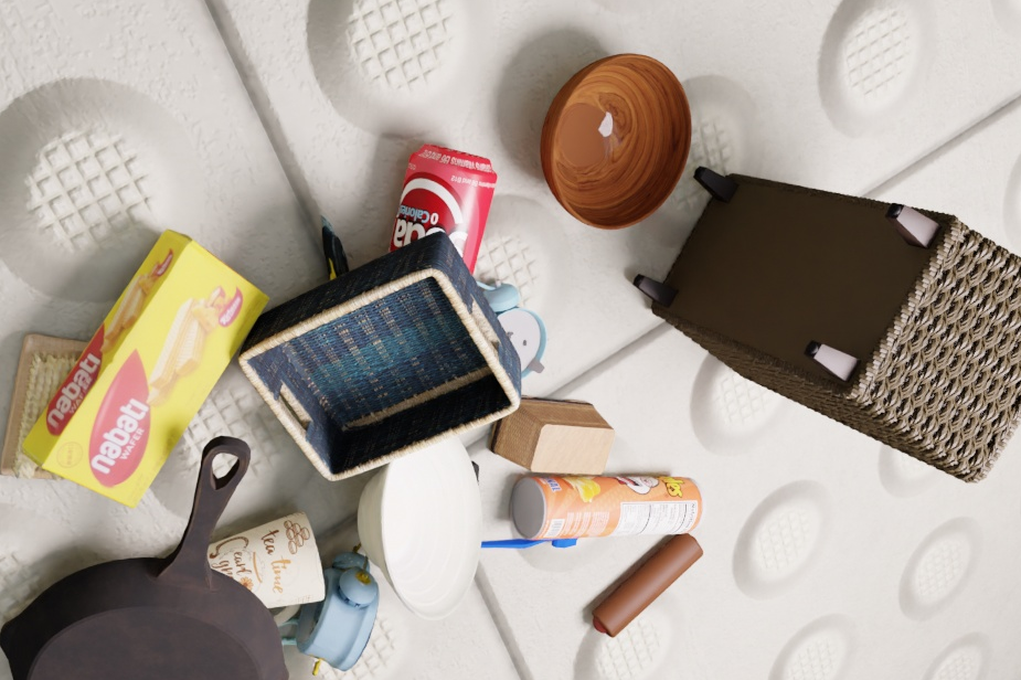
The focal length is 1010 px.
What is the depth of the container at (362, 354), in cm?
82.0
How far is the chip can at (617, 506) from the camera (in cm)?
106.0
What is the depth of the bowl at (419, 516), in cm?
91.6
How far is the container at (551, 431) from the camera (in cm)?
99.6
